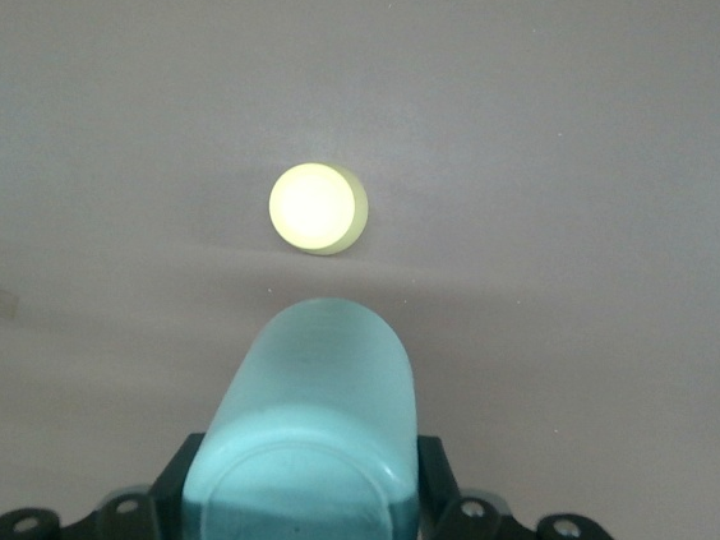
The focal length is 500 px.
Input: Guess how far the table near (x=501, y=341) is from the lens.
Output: 16.4 in.
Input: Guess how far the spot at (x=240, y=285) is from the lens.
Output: 16.2 in.
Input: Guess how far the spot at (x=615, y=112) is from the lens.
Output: 15.6 in.
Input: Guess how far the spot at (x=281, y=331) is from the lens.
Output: 6.5 in.
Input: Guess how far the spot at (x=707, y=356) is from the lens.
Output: 16.4 in.
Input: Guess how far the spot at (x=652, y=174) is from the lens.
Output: 15.8 in.
